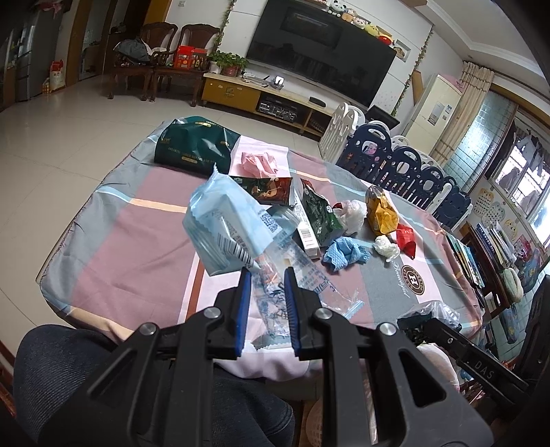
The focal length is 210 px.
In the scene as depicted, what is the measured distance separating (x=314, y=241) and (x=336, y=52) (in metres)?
2.621

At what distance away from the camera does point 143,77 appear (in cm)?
184.4

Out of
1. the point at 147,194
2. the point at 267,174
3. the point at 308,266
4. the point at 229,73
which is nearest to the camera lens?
the point at 308,266

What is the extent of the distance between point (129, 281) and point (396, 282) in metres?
0.454

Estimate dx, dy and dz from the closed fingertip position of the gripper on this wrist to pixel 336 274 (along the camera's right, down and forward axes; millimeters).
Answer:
(114, 52, 191)

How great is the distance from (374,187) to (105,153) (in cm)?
154.1

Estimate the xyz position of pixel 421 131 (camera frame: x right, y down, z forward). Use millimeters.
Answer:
(1977, -1146, 1970)

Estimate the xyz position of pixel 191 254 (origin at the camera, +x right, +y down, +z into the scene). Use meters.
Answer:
(-0.098, 0.044, 0.264)

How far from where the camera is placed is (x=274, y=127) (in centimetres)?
216.7

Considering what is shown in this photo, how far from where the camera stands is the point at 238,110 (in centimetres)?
222.1

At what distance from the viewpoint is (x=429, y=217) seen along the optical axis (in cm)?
67.4

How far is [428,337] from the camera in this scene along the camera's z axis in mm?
132

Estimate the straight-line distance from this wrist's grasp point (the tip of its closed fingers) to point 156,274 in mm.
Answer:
165

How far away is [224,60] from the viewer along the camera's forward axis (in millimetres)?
1732

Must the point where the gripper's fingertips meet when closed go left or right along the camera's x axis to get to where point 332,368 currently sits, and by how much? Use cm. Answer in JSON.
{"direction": "right", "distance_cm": 1.9}

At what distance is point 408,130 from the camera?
6.816ft

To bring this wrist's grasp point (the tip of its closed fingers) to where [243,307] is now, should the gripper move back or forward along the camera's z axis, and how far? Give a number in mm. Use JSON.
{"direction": "back", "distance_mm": 49}

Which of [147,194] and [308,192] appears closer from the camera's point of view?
[147,194]

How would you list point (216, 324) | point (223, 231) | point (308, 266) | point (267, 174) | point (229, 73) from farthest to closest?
1. point (229, 73)
2. point (267, 174)
3. point (308, 266)
4. point (223, 231)
5. point (216, 324)

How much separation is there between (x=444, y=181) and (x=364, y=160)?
94.0 cm

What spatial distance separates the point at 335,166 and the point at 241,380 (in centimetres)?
60.7

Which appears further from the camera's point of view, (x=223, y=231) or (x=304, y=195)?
(x=304, y=195)

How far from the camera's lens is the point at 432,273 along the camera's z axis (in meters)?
0.424

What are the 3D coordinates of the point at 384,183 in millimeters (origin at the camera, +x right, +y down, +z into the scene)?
(1021, -326, 1606)

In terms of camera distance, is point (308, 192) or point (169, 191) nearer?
point (169, 191)

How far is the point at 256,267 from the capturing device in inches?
4.43

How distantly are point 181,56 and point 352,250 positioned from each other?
2414 mm
